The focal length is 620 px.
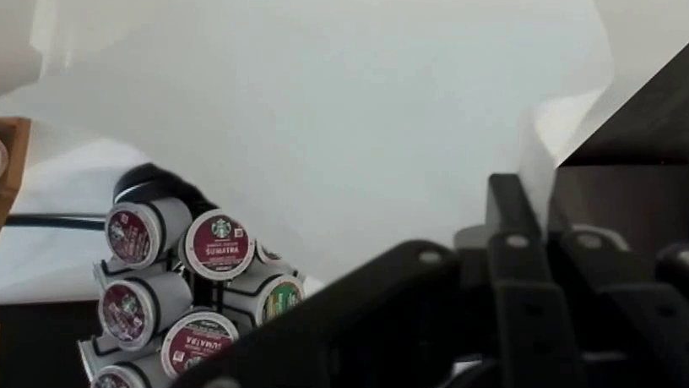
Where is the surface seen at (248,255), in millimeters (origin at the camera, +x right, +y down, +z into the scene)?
(-68, 44, 459)

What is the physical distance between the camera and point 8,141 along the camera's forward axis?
0.401m

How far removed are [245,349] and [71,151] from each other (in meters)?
0.406

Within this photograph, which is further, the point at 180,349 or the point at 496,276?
the point at 180,349

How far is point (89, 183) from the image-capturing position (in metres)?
0.517

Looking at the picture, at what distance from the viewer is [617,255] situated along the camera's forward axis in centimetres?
11.9

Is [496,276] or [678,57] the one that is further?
[678,57]

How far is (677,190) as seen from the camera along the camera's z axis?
252.1 cm

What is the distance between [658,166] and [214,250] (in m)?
2.514

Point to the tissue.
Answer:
(364,101)

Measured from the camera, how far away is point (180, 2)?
30.8 centimetres

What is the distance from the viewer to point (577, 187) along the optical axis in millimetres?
2306

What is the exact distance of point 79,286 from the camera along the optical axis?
80.3 cm

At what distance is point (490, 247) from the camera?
0.125m

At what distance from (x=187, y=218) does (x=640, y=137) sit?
2172 millimetres

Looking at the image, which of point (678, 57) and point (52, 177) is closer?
point (52, 177)

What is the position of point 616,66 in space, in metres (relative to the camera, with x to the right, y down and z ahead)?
(0.178, -0.083, 0.386)

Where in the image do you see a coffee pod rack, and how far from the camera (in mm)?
[153,319], 435 mm

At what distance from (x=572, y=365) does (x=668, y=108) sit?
2.276 metres
